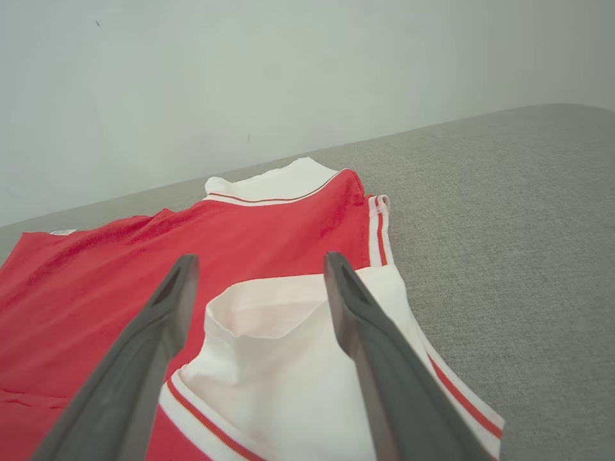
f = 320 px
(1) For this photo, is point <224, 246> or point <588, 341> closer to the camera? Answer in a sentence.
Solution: That's point <588, 341>.
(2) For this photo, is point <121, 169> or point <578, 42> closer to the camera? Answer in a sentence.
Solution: That's point <578, 42>.
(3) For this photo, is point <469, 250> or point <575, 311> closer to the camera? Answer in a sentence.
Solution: That's point <575, 311>.
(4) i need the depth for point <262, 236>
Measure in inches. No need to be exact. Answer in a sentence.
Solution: I'd estimate 10 inches.
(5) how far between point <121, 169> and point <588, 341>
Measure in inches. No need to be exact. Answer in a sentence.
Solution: The distance is about 28 inches.
